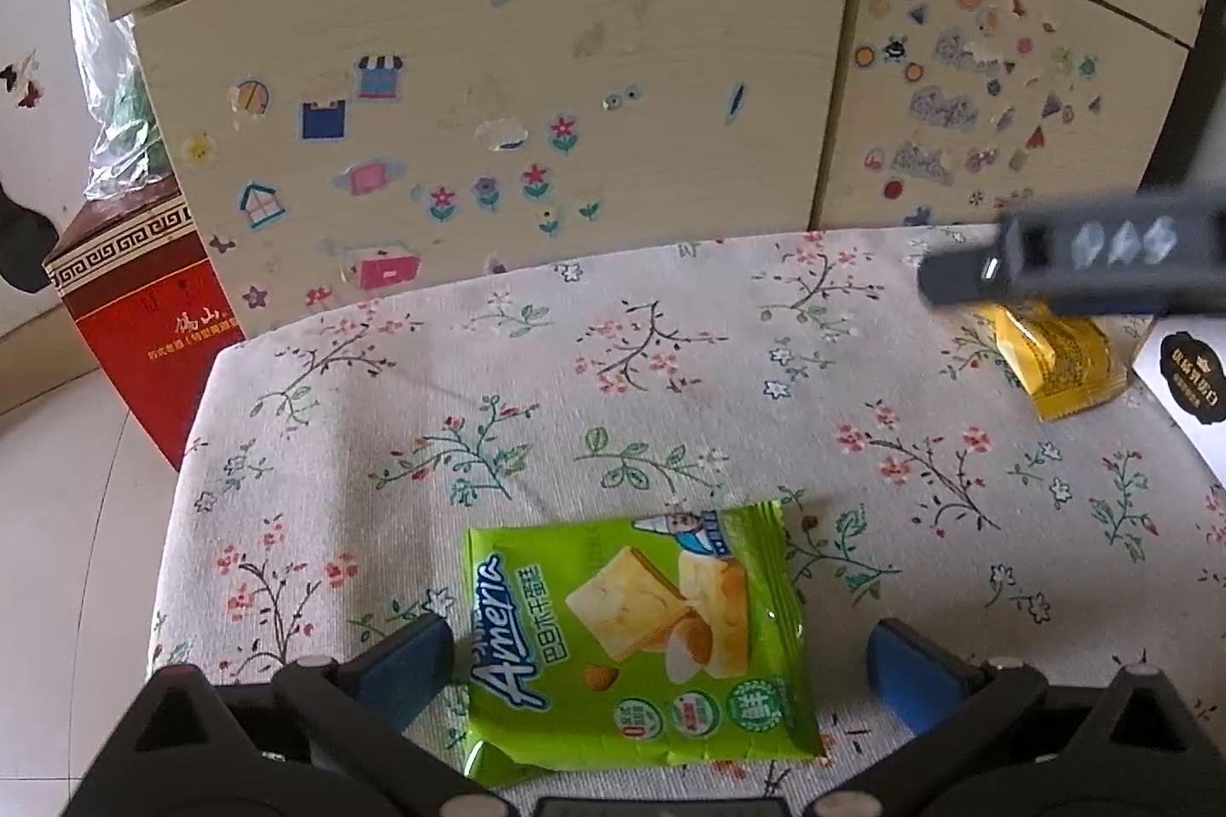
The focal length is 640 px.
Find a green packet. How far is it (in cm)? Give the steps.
Pixel: (627, 642)
Endpoints: (474, 657), (801, 628)
Span in pixels = √((801 − 474)² + (657 − 628)²) = 328 px
Real span ≈ 6.9 cm
Distance = focal length × real span / span in pixels = 640 × 6.9 / 328 = 13.5 cm
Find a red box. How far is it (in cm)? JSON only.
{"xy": [135, 281], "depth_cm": 32.2}
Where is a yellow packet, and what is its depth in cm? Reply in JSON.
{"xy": [1063, 362], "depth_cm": 18.7}
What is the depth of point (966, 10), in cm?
19.7
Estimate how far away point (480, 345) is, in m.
0.22
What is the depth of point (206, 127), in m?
0.16
